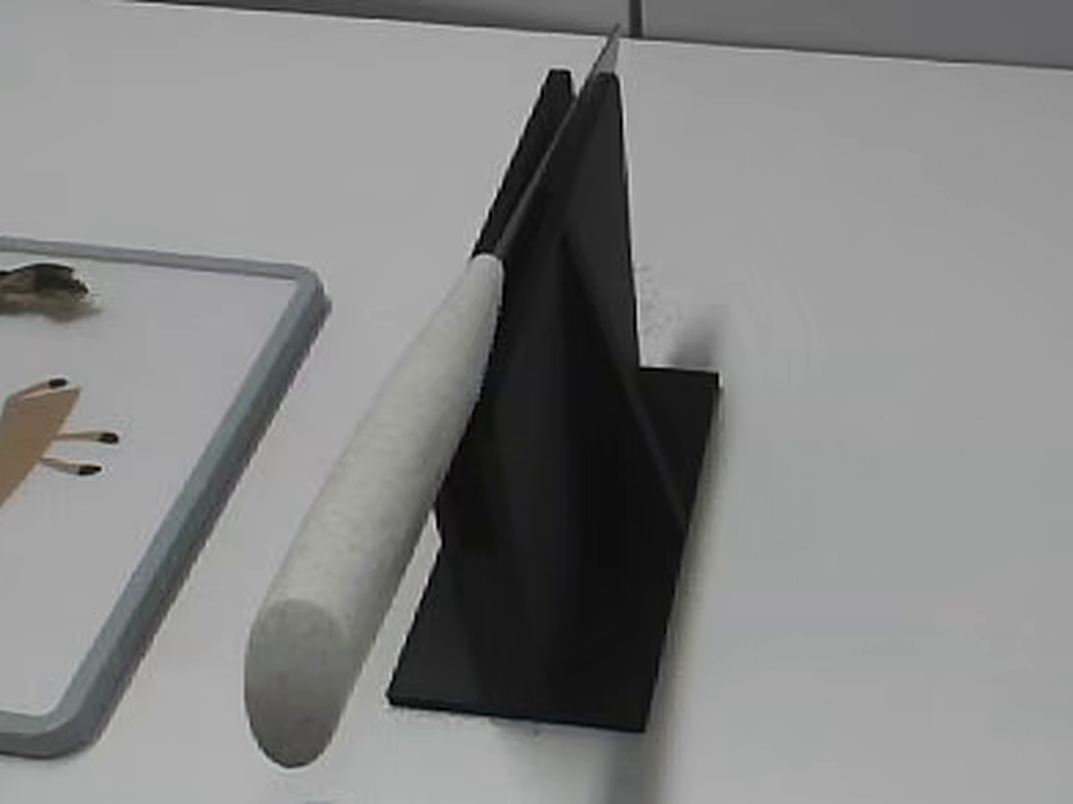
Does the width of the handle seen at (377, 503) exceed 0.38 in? Yep
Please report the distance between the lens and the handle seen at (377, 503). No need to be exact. Roughly 25 cm
